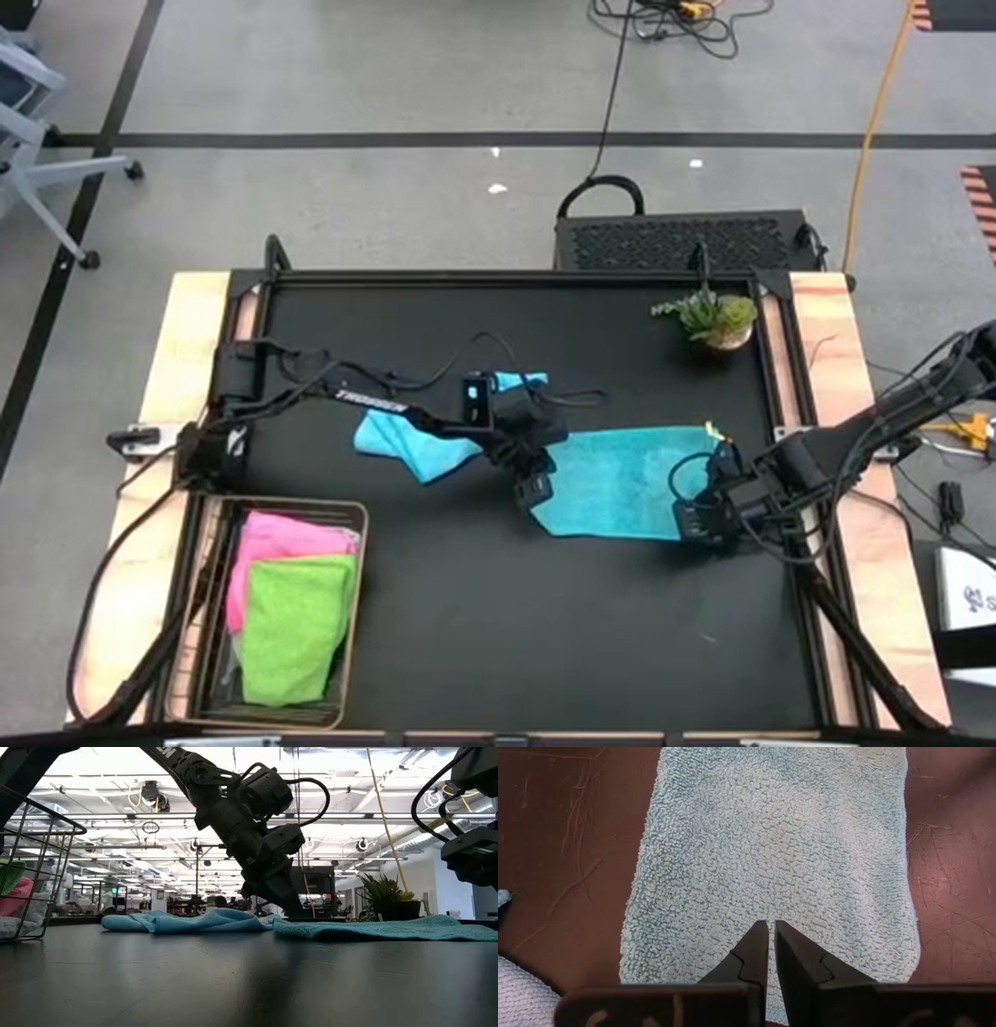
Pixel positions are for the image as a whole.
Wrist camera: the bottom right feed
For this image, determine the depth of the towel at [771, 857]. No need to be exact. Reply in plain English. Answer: From the viewpoint of this photo, the towel at [771, 857] is 15 cm away.
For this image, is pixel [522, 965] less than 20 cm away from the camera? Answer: Yes
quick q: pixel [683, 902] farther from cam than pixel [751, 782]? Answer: No
